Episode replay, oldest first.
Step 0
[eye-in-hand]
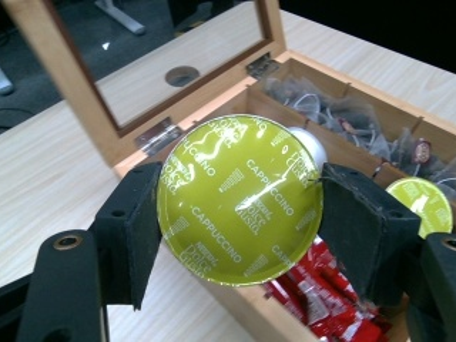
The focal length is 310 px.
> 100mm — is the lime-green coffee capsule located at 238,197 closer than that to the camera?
yes
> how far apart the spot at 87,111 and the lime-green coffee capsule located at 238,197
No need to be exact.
181mm
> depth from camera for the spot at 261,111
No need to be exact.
308mm
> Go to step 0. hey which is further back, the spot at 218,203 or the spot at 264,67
the spot at 264,67
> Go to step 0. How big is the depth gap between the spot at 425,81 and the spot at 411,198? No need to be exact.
208mm
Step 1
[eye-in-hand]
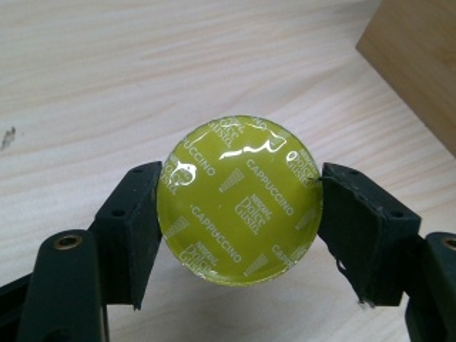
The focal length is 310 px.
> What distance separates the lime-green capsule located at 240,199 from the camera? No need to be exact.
84mm
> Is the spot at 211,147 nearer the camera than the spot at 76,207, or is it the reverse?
the spot at 211,147
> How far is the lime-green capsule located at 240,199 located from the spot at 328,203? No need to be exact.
26mm
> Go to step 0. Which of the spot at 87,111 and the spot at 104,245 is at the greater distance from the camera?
the spot at 87,111
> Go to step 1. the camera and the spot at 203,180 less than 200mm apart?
yes
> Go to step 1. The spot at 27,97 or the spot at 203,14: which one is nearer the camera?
the spot at 27,97
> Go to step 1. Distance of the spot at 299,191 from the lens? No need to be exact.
87mm
